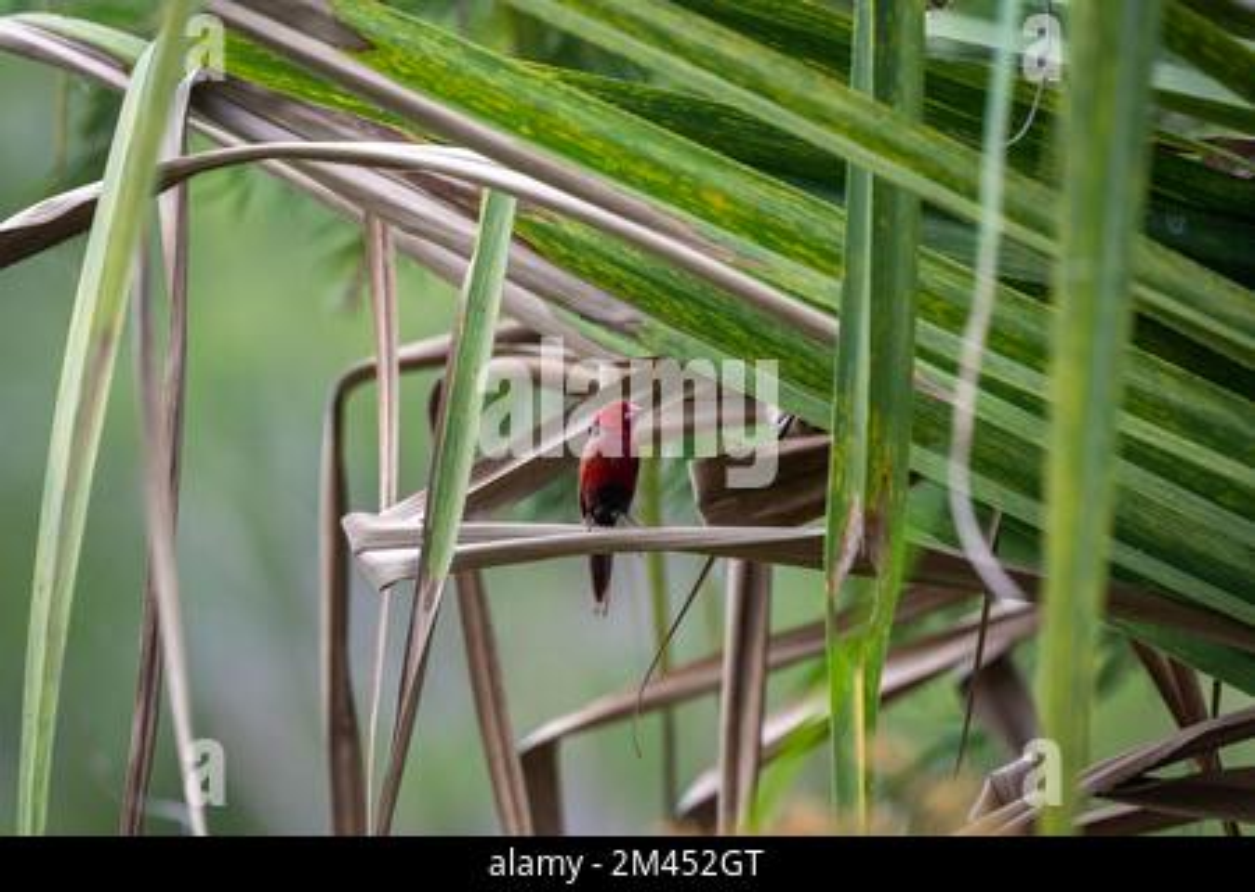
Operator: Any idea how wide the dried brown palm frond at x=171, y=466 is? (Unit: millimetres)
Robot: 17 mm
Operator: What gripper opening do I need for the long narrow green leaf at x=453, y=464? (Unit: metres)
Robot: 0.020 m
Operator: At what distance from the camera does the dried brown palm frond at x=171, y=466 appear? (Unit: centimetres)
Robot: 181.5 cm
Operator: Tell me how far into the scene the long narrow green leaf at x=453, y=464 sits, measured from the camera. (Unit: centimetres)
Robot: 186.7 cm
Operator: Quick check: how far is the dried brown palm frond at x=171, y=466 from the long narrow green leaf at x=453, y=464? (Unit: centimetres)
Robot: 16.7 cm
